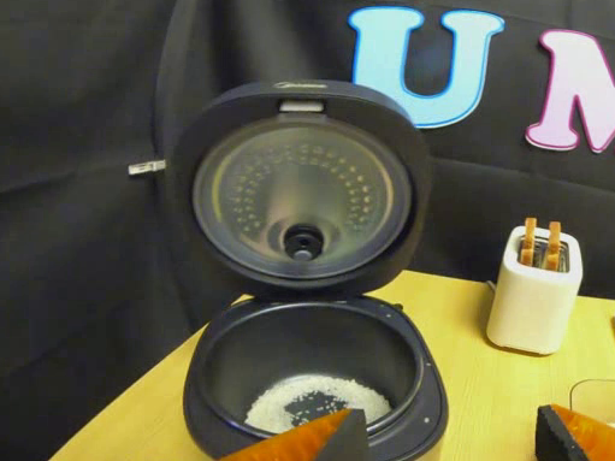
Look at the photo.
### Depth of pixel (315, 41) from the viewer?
83.5 cm

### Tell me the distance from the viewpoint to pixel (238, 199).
37.2 cm

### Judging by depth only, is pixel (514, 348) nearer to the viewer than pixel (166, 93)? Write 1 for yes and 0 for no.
1

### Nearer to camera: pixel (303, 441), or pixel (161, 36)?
Pixel (303, 441)

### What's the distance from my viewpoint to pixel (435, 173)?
78.2 cm

